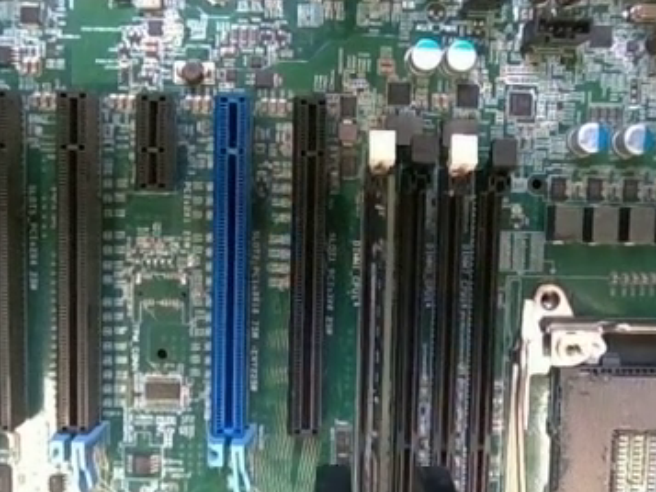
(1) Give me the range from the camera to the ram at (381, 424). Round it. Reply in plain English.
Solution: 20 cm.
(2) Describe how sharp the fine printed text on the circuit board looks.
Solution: Blurry and hard to read
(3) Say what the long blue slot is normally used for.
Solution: Plugging in an expansion card
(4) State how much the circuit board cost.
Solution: Can't tell from the photo
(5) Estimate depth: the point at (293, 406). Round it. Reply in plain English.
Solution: Its depth is about 20 cm.
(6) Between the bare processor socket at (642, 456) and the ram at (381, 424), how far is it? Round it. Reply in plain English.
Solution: That's roughly 8 cm.
